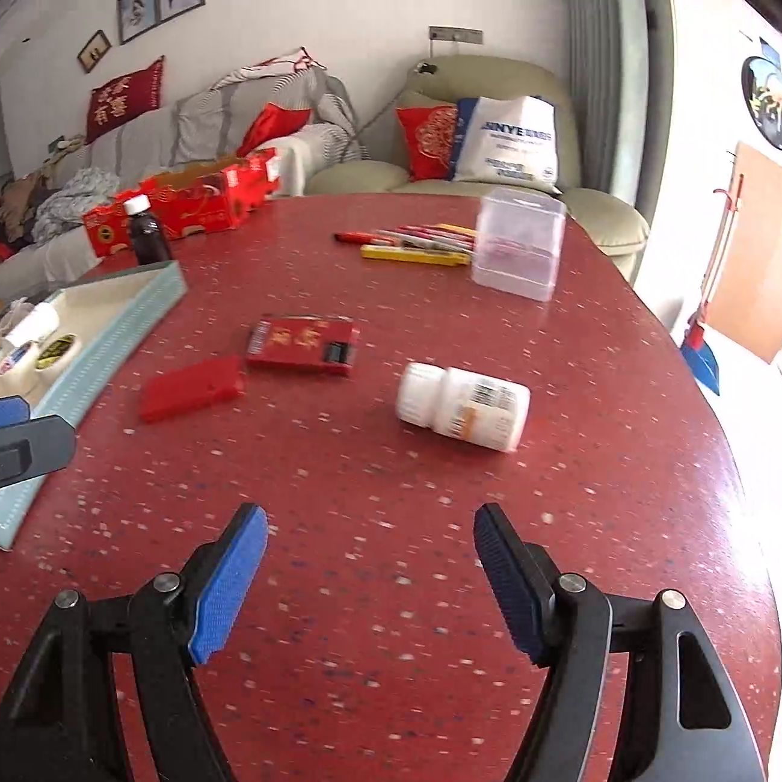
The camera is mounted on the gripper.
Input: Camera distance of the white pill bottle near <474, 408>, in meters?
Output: 0.157
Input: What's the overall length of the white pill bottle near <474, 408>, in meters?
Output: 0.058
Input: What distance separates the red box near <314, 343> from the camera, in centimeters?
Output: 21.8
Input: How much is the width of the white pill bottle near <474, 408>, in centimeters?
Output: 3.1
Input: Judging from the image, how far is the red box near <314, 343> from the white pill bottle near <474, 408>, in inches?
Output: 4.2
